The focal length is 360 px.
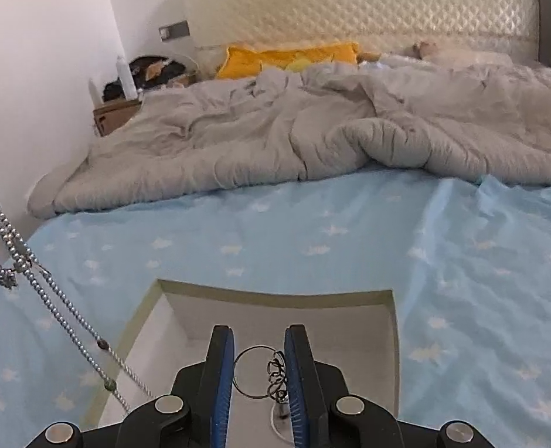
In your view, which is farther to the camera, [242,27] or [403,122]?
[242,27]

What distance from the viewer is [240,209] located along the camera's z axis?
0.638 meters

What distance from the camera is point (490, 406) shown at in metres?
0.284

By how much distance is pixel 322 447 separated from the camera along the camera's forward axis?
0.218 feet

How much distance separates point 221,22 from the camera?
1513 millimetres

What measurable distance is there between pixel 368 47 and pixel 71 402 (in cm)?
164.5

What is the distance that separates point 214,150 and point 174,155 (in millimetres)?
122

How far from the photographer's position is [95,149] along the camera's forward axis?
0.913 meters

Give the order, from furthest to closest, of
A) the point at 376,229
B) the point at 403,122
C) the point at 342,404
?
1. the point at 403,122
2. the point at 376,229
3. the point at 342,404

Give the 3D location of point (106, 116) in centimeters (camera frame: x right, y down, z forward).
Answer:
(-78.5, -51.5, 151.8)

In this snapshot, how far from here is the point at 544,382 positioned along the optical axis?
11.21 inches

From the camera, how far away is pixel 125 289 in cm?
51.1

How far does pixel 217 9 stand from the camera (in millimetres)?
1478

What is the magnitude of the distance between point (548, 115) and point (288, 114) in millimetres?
680

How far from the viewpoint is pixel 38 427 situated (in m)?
0.317

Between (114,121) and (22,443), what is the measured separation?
1507mm

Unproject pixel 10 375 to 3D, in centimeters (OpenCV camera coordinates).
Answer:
(-38.1, 21.6, 38.2)

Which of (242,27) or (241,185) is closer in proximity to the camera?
(241,185)

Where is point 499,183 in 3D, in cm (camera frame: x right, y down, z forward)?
(39.9, -7.6, 55.0)

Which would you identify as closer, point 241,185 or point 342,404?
point 342,404

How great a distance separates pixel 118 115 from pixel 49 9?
2.069ft

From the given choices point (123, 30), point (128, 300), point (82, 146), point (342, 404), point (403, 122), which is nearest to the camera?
point (342, 404)

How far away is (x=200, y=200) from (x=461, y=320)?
1.643 feet
